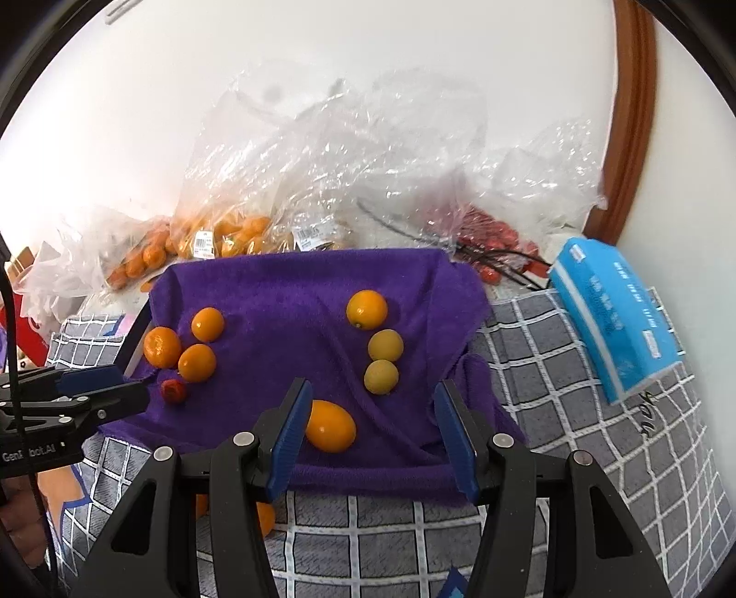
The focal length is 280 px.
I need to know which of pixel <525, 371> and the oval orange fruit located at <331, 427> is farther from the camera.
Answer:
pixel <525, 371>
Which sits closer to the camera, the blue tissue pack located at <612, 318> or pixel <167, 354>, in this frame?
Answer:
blue tissue pack located at <612, 318>
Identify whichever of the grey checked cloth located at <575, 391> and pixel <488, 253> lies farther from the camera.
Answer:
pixel <488, 253>
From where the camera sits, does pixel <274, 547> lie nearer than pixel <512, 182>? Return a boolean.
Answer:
true
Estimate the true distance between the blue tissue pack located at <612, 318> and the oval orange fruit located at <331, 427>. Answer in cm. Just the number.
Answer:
23.4
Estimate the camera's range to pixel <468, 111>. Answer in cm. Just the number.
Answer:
29.9
